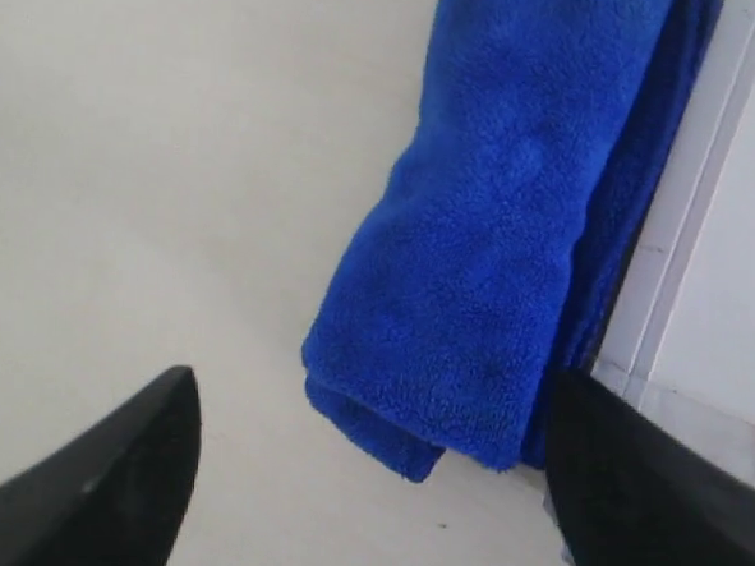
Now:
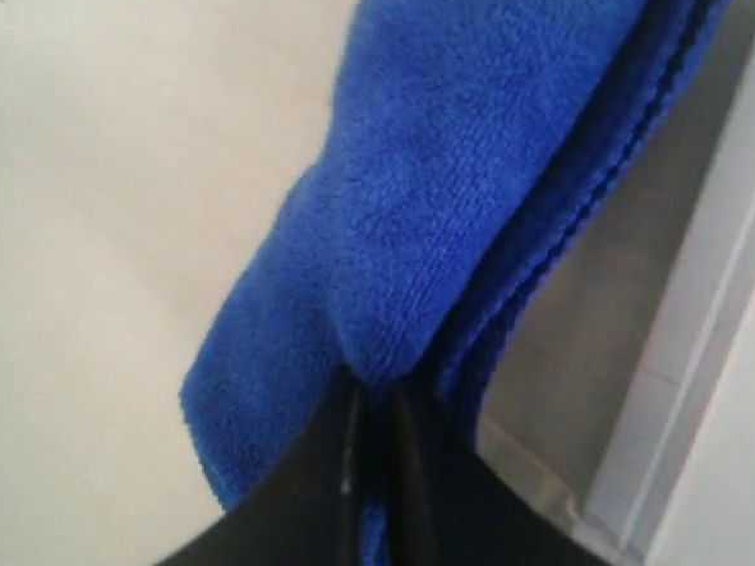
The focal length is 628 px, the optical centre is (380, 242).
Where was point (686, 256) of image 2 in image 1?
[669, 159]
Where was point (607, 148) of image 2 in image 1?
moved
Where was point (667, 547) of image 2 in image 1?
[665, 365]
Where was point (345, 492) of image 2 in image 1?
on the gripper
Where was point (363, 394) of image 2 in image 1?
on the gripper
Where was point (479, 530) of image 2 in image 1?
on the gripper
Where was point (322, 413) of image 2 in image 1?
on the gripper
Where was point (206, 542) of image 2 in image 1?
on the gripper
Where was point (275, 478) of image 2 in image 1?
on the gripper
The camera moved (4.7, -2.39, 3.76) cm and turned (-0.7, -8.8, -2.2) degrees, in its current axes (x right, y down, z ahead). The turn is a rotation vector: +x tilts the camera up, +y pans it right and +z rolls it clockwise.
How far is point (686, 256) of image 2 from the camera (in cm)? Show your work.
Same point in image 1: (669, 159)
Lens distortion: small
With the camera's turn undone = (669, 159) rotated by (0.7, 8.8, 2.2) degrees = (800, 157)
Parallax in x = 800 − 686 = 114 px
Pixels from centre = 800 − 380 = 420 px
Depth = (focal length × move right − pixels from centre × move ahead) / parallax = (628 × 4.7 − 420 × 3.76) / 114 = (2951.6 − 1579.2) / 114 = 1372.4 / 114 = 12.0 cm
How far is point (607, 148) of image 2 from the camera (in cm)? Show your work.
Same point in image 1: it moved, so can't triangulate
Depth by eye ≈ 11.7 cm
